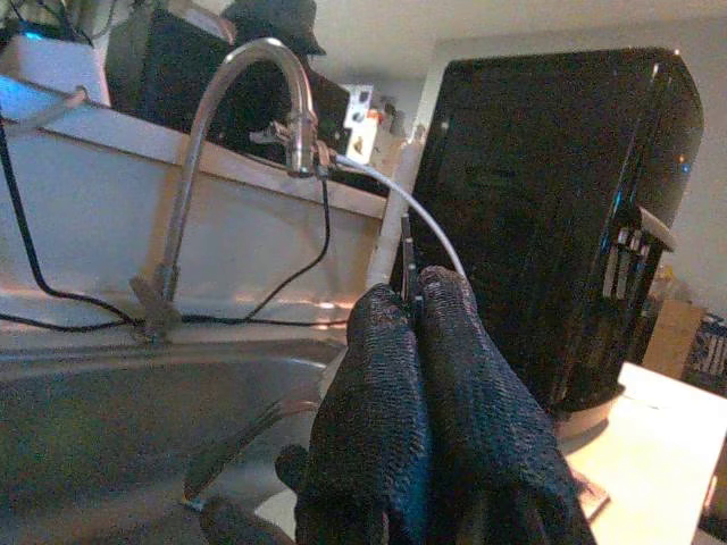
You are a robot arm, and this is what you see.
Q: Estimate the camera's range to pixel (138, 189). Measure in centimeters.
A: 50.6 centimeters.
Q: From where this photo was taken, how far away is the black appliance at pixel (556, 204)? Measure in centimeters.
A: 52.0 centimeters.
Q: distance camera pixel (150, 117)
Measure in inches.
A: 20.7 inches.
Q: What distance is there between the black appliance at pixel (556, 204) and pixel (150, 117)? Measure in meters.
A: 0.474 meters.
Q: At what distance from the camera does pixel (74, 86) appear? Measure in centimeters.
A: 41.6 centimeters.
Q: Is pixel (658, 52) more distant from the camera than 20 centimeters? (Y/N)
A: Y.
